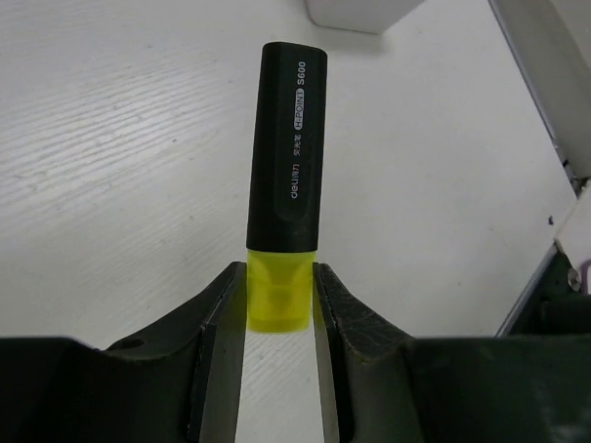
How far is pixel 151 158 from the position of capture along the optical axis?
235 millimetres

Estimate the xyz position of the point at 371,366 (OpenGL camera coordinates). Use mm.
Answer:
(9, -17, -43)

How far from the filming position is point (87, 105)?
22.0cm

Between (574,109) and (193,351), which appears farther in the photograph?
(574,109)

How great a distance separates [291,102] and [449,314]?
0.30 metres

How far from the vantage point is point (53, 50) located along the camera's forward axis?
0.709ft

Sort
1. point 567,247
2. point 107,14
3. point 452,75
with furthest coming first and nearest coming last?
point 567,247, point 452,75, point 107,14

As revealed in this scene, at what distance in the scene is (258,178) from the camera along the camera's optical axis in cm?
13.6

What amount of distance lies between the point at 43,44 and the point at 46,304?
0.14 meters

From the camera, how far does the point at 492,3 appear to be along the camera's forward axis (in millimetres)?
530

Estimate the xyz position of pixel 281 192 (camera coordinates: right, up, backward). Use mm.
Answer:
(-5, 10, -135)

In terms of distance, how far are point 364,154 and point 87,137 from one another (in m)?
0.21

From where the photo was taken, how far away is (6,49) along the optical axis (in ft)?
0.67

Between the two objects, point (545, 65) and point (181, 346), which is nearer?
point (181, 346)

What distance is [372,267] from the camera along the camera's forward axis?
0.32 m

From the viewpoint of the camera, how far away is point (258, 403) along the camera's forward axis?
24.2 cm

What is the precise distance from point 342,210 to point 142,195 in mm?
153

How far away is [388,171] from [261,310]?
241 mm

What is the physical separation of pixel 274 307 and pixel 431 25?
0.41 metres

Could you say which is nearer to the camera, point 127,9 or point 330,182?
point 127,9

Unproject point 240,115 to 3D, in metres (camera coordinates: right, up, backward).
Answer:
(-0.039, 0.076, -0.274)

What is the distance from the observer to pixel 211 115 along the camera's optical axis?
0.26 m

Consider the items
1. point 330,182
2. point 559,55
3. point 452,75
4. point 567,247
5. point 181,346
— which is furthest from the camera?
point 559,55
